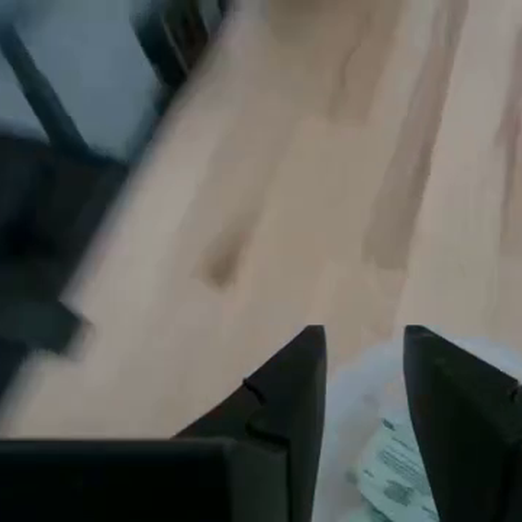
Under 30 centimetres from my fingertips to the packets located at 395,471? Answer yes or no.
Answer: yes
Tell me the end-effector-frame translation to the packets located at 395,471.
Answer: right: 2.3 centimetres; down: 9.7 centimetres; forward: 6.0 centimetres
